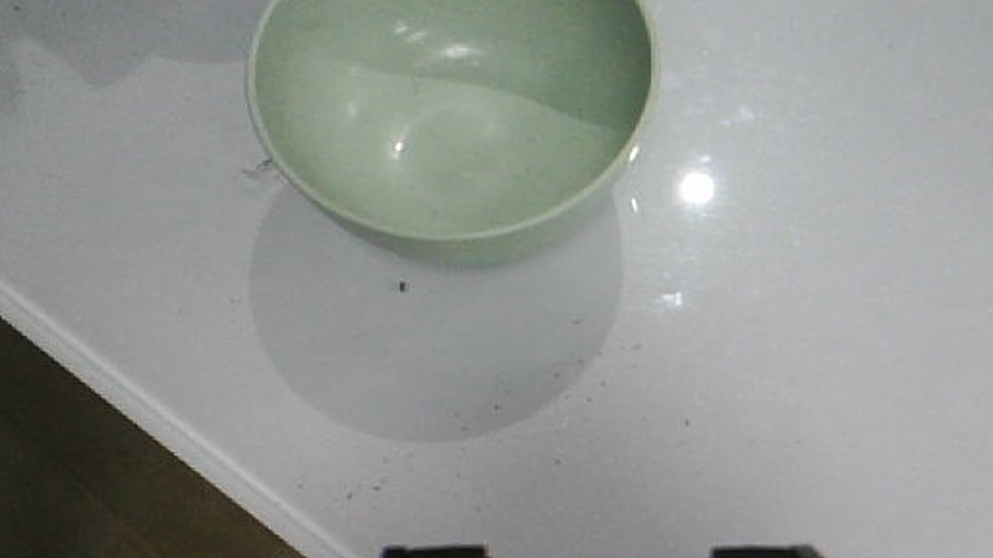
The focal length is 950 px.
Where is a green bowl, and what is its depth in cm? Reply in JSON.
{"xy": [453, 72], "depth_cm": 37.5}
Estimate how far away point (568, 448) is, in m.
0.33
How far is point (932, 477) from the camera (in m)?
0.33
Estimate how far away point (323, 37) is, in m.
0.34
